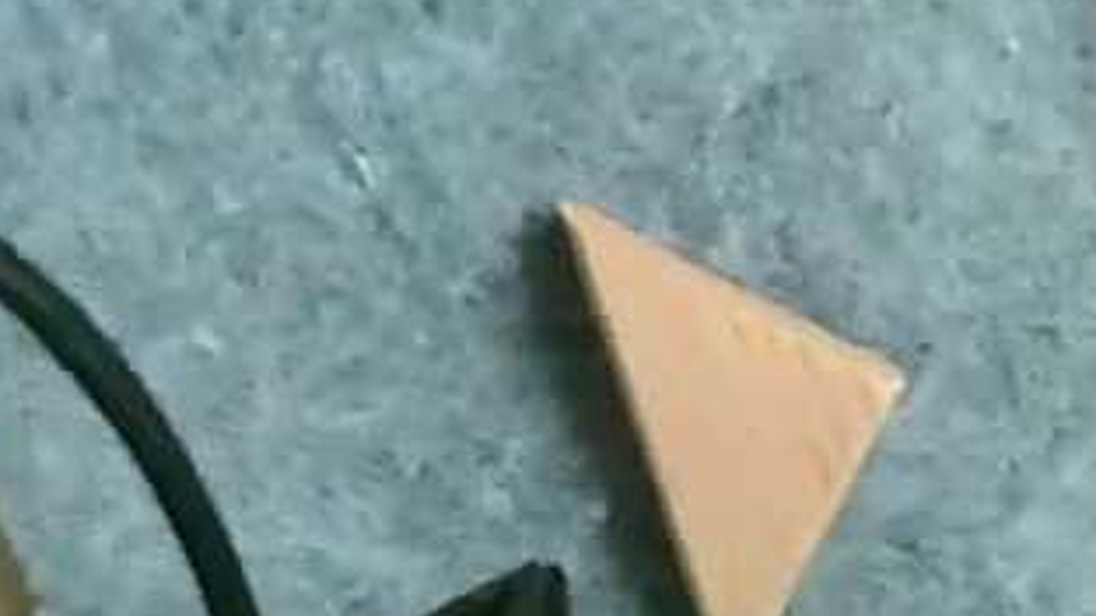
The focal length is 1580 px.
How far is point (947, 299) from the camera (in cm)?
15.0
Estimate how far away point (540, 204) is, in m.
0.149
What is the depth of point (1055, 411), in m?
0.151
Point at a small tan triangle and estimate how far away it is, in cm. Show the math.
Pixel: (761, 411)
Opposite edges: (644, 449), (889, 364)
Apparent span = √((889 − 644)² + (449 − 364)²) = 259 px
True span ≈ 2.4 cm
Depth = focal length × true span / apparent span = 1580 × 2.4 / 259 = 14.6 cm
